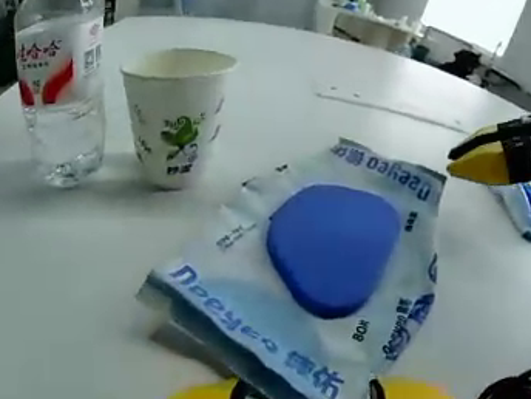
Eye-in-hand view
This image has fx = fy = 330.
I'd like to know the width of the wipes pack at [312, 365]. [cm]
13.0
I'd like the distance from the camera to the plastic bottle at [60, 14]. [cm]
11.0
